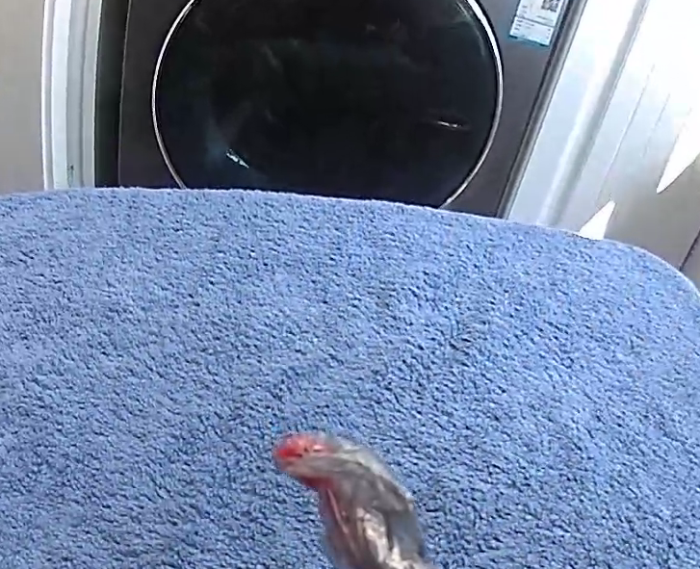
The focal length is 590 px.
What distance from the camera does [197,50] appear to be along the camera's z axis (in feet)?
2.45

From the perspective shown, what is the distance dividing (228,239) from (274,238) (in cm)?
2.9

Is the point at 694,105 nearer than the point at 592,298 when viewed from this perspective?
No

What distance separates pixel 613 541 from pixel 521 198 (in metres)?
0.82

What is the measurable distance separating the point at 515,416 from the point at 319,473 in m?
0.17

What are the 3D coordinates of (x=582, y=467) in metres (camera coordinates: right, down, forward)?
(0.106, 0.080, 0.245)

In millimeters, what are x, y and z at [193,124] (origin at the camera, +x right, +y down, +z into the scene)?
(-222, -235, 805)

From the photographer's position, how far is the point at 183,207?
0.39m

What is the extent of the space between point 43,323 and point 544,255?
335 mm

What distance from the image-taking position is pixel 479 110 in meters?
0.82

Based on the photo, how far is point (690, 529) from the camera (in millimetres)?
224

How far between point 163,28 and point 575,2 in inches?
22.66

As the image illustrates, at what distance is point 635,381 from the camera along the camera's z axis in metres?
0.31

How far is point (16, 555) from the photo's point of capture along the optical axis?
0.553 feet

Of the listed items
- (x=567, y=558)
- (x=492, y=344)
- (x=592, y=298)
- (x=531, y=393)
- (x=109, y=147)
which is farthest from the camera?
(x=109, y=147)

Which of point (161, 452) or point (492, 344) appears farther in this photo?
point (492, 344)

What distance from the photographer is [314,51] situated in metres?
0.76

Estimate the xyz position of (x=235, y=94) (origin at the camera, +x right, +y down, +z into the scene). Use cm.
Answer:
(-16.0, -27.0, 78.8)

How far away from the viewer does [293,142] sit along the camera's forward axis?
83.4cm

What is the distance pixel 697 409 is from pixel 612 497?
0.378 ft

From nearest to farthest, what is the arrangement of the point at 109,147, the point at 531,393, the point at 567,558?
the point at 567,558, the point at 531,393, the point at 109,147

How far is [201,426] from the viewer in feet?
0.76

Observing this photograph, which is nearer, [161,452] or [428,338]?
[161,452]
